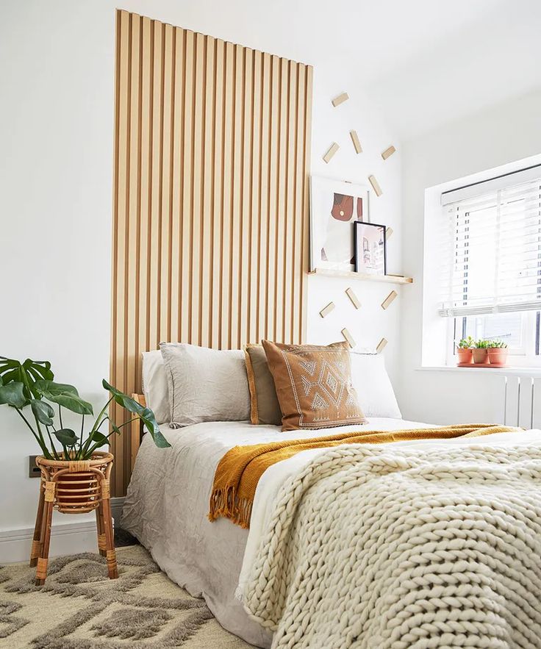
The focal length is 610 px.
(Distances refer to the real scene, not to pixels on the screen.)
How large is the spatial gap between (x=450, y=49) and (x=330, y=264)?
4.29 feet

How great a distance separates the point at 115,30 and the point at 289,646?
2730mm

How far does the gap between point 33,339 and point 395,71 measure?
253 cm

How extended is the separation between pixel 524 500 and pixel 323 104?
9.48 feet

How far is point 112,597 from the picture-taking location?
2020mm

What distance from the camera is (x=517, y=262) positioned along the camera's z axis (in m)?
3.42

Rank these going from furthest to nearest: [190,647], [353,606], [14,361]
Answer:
[14,361] > [190,647] > [353,606]

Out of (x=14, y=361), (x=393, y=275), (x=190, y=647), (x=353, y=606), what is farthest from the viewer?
(x=393, y=275)

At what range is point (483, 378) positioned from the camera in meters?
3.35

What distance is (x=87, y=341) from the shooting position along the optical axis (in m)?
2.57

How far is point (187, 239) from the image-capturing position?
10.3 feet

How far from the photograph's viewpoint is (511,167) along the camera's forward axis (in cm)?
338

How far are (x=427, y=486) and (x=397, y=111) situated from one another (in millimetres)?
2973

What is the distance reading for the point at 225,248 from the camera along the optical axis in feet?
10.7

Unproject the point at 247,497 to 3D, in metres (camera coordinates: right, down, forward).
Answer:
(-0.07, 0.51, 1.80)

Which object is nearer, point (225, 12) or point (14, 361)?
point (14, 361)

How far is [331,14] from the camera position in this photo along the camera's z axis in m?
3.05

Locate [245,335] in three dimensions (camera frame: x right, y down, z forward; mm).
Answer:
(-135, 60, 3326)

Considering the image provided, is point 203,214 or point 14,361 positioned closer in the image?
point 14,361

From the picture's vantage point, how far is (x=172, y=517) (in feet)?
7.69

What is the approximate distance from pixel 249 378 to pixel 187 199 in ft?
3.37

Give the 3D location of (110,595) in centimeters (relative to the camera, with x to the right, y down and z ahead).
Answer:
(-54, 91, 204)

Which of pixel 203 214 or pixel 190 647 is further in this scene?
pixel 203 214
